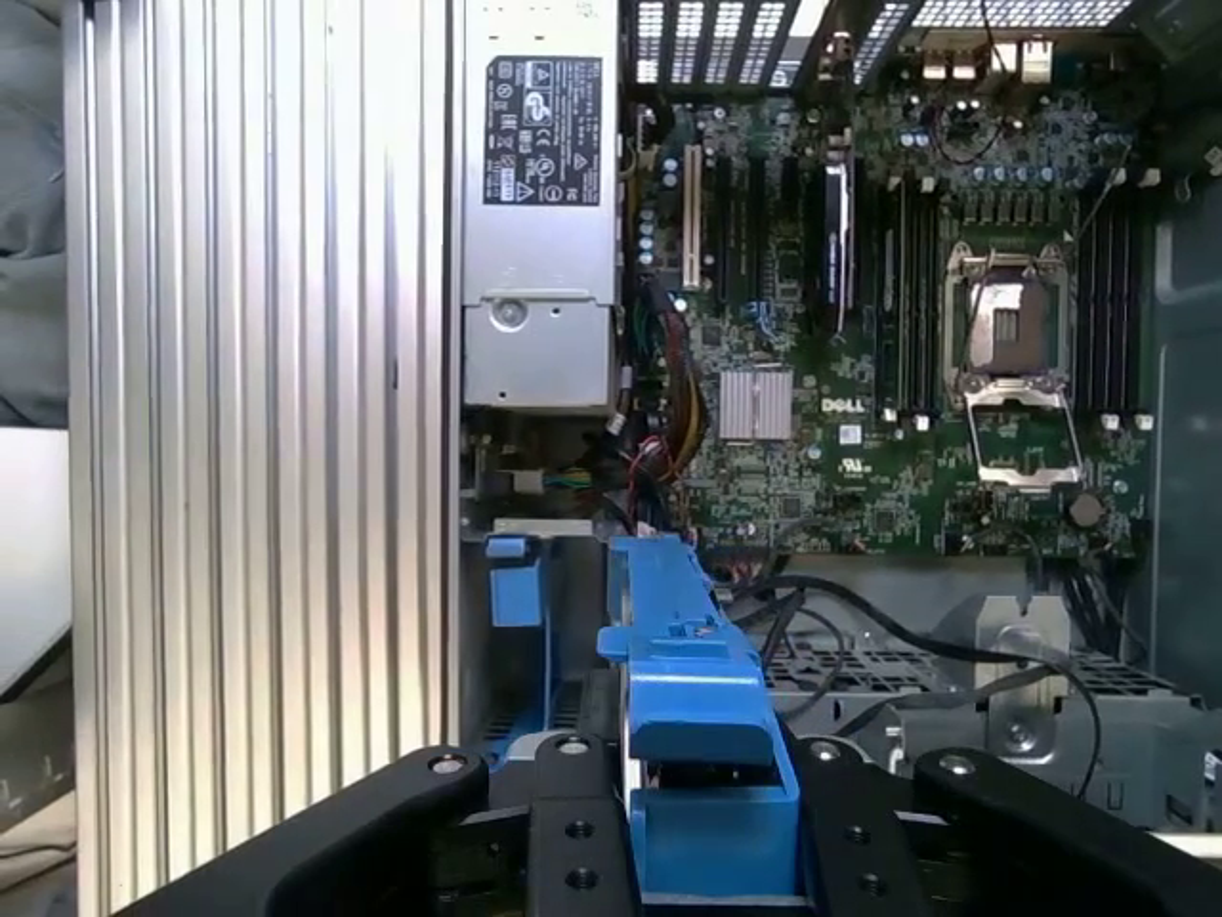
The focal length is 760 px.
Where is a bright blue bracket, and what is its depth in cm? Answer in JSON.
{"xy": [722, 841], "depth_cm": 9.3}
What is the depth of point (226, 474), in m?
0.512
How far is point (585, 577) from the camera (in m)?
0.395
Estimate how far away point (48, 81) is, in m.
0.583
